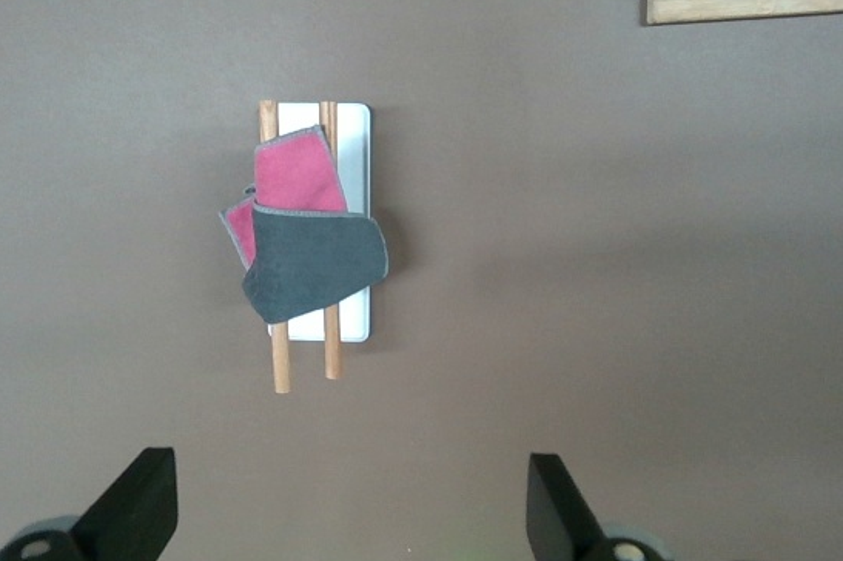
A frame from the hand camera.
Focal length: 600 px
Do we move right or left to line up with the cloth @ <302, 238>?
Left
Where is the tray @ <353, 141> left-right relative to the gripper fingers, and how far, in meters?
Left: 0.027 m
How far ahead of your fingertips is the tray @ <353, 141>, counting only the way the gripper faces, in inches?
16.8 in
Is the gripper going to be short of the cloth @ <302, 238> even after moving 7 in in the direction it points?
Yes
